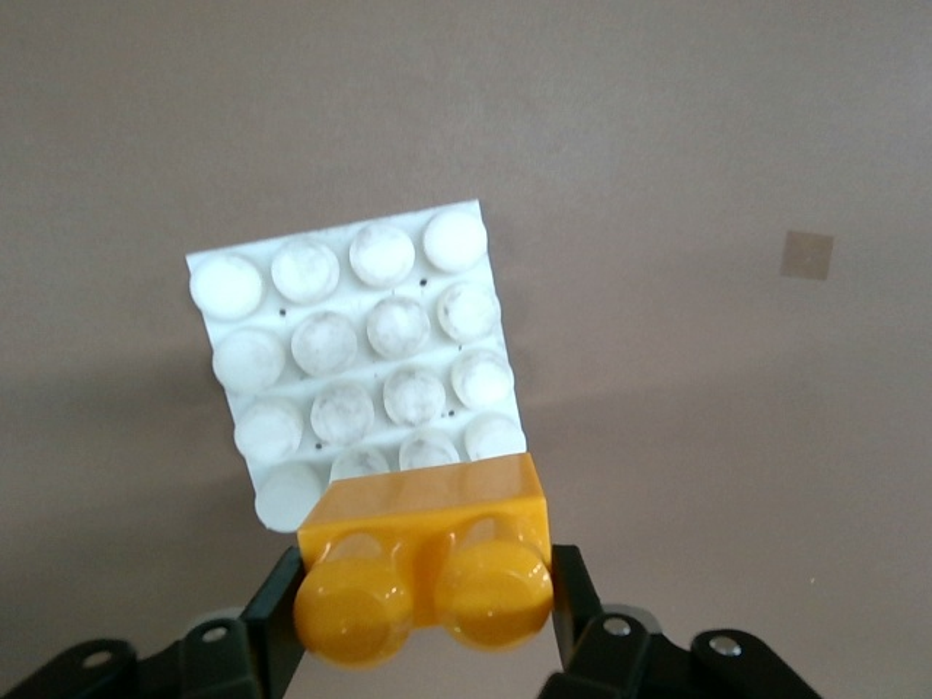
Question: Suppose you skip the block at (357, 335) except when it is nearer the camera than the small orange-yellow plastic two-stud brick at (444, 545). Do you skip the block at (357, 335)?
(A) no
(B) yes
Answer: B

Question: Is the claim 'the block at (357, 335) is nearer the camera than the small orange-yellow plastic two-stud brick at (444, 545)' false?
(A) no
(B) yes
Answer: B

